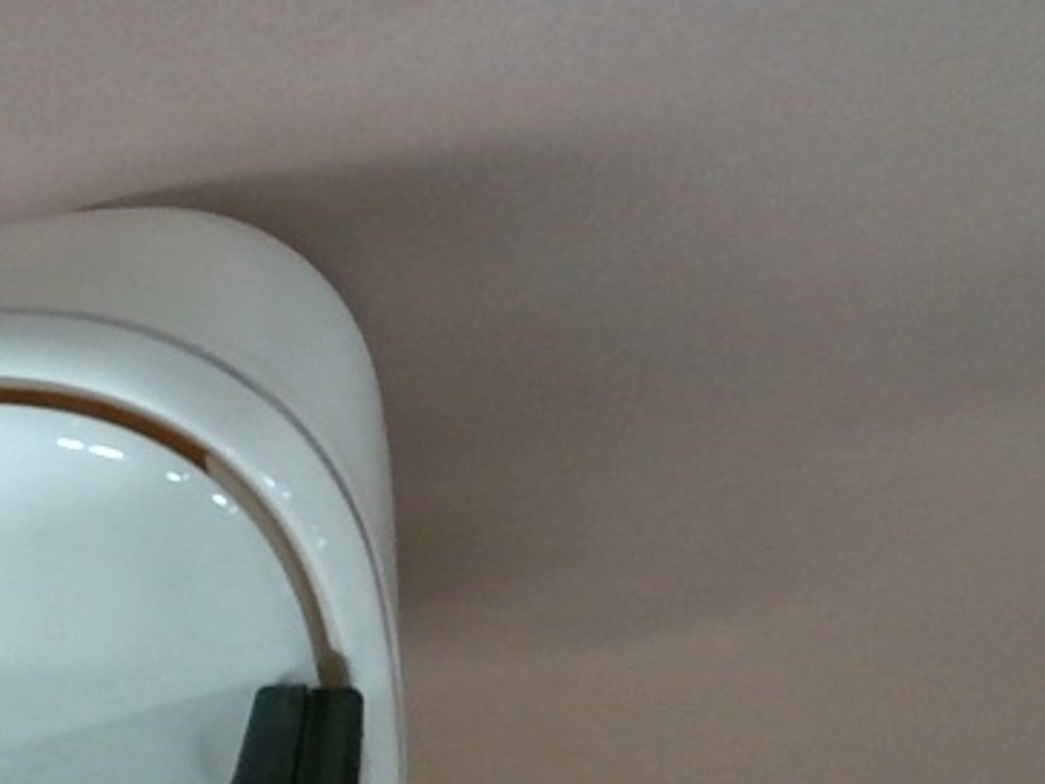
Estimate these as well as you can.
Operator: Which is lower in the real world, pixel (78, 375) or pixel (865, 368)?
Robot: pixel (865, 368)
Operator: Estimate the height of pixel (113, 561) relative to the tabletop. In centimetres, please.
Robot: 13.8
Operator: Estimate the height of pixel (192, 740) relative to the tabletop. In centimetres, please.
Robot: 13.7
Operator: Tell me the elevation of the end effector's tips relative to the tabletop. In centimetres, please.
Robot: 14.2
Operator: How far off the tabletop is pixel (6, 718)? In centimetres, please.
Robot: 13.8
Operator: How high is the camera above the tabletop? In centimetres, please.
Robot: 27.4
